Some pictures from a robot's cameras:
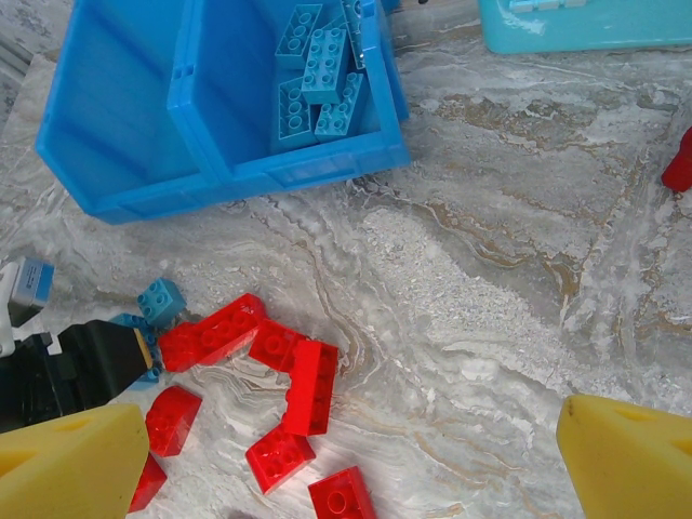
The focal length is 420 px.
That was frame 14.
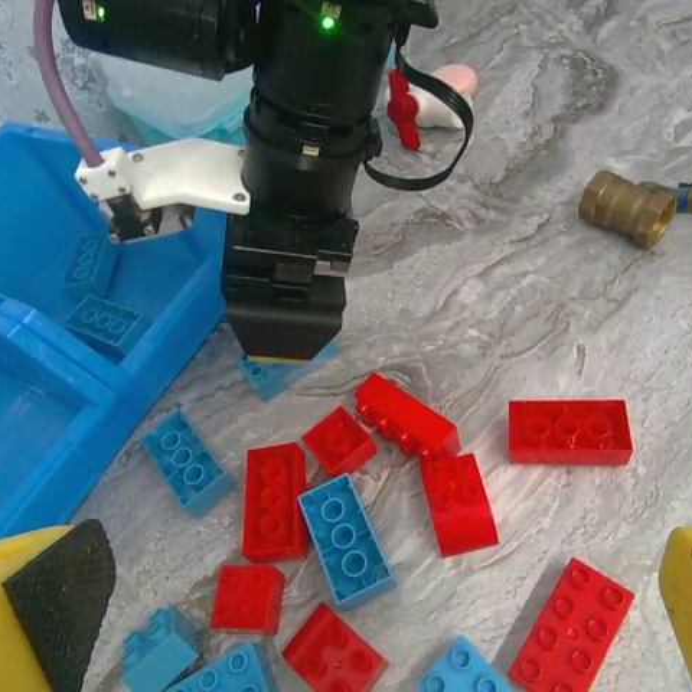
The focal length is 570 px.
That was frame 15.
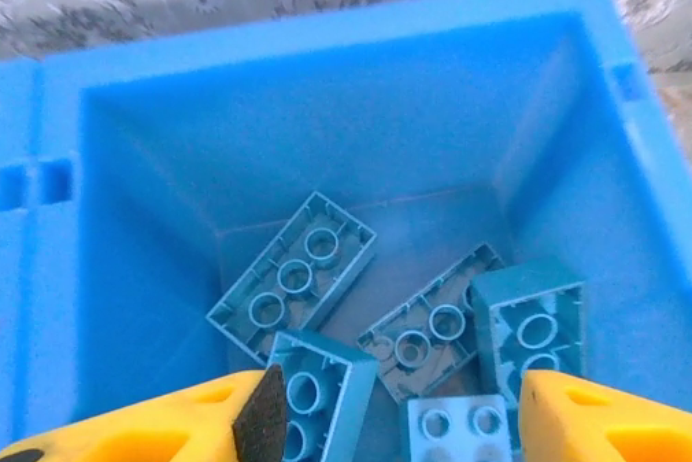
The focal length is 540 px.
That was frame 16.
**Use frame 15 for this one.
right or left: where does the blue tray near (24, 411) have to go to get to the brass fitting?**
right

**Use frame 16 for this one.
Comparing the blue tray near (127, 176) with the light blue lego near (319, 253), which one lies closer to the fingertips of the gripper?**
blue tray

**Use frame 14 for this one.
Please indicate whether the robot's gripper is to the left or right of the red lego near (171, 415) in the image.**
right

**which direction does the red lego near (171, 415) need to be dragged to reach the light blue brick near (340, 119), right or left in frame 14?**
right

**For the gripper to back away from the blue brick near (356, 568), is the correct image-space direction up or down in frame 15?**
up

